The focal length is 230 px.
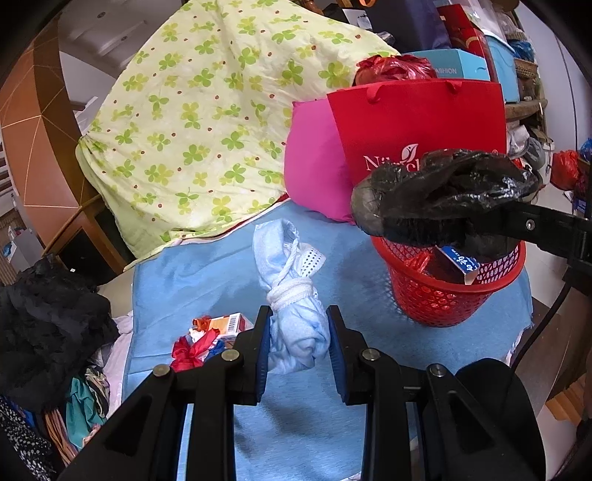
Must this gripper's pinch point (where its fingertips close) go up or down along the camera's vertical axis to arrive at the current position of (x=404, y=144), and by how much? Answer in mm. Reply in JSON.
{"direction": "up", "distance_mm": 220}

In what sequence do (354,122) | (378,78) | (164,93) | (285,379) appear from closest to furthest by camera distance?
(285,379), (354,122), (378,78), (164,93)

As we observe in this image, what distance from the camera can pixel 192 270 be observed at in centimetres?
67.4

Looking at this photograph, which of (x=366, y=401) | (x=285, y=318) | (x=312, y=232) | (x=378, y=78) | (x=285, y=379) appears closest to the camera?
(x=366, y=401)

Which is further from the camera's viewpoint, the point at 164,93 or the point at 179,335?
the point at 164,93

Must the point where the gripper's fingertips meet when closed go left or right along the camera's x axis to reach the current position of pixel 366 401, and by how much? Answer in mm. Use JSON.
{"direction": "right", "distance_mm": 25}

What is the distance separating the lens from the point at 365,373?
7.0 centimetres

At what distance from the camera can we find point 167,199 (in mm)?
855

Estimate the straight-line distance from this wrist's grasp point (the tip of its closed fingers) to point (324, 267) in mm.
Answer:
351

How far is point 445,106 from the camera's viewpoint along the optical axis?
0.23m

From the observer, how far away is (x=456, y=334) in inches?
10.25

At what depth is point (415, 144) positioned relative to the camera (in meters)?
0.30

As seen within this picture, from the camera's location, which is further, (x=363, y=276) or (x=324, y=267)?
(x=324, y=267)

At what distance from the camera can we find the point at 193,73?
71.9 cm

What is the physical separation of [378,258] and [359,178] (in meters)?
0.17

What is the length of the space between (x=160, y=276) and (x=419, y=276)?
72.9cm

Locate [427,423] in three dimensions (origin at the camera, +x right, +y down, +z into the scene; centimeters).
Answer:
(4.0, 5.1, 4.5)

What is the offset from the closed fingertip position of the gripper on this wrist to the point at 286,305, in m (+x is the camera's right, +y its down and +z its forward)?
(-0.003, -0.013, -0.036)

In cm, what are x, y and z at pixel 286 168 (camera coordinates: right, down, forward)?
(-2.7, -28.0, 70.1)

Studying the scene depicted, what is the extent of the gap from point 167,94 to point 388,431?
1.21m

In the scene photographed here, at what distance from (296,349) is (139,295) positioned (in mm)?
757

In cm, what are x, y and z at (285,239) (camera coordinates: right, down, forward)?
(-0.5, -0.8, 11.2)

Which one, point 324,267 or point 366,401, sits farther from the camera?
point 324,267

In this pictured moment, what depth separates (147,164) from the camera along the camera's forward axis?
0.82m

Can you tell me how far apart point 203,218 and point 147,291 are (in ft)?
1.25

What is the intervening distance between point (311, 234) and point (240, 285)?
0.22 metres

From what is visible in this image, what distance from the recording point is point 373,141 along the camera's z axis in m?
0.35
